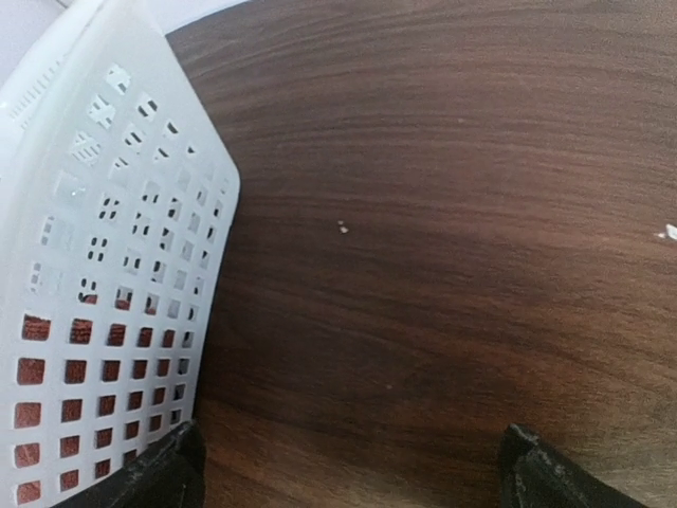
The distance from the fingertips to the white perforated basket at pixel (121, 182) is 0.102 meters.
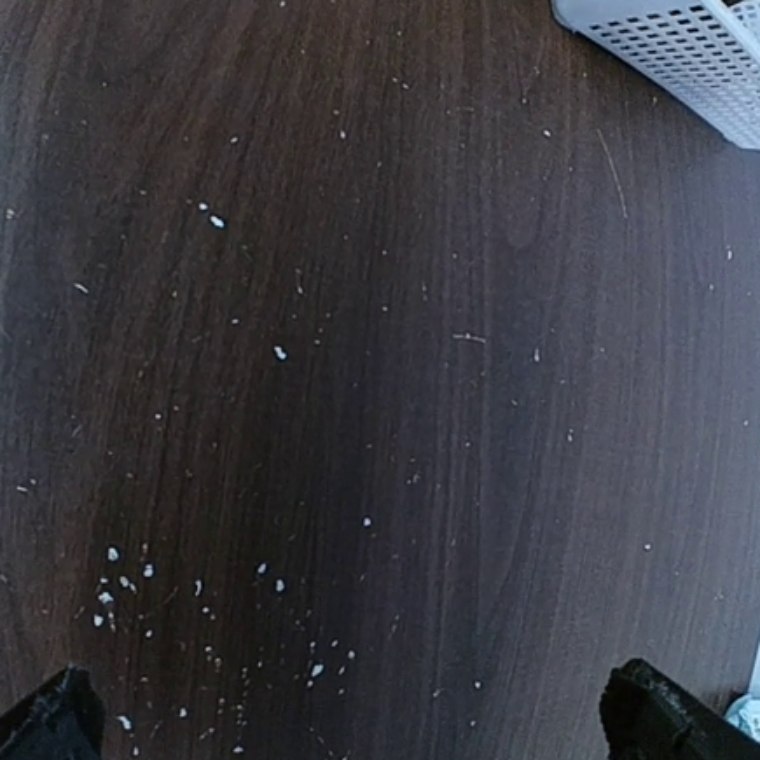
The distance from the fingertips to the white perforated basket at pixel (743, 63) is 0.390 meters.
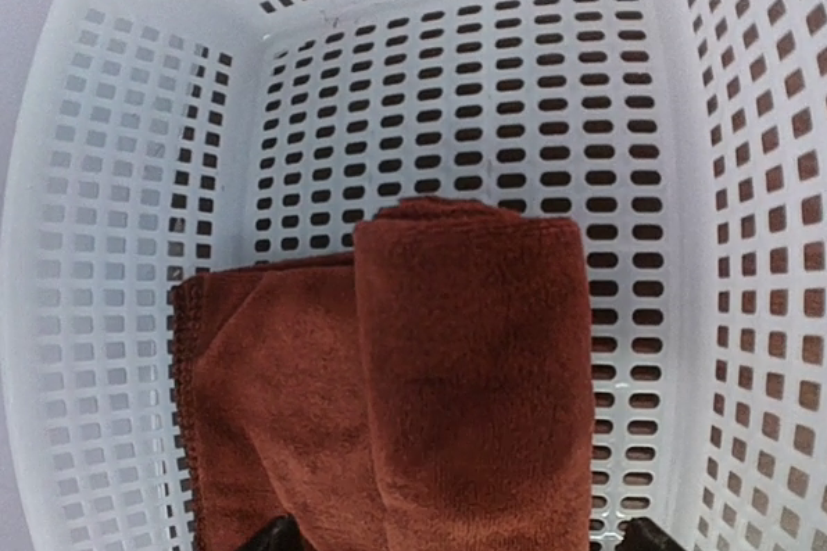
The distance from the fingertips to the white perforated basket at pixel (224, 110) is 0.215 meters.
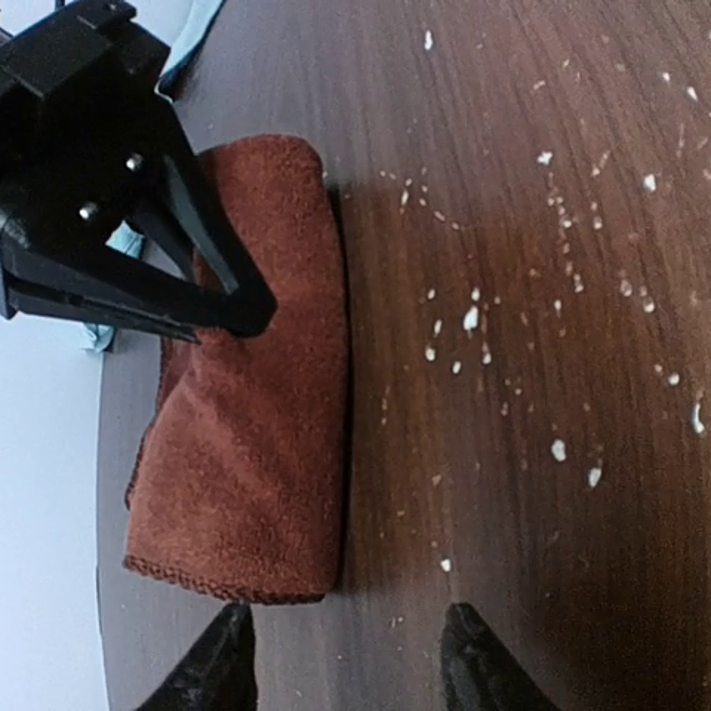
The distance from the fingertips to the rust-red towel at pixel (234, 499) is 0.051 meters.
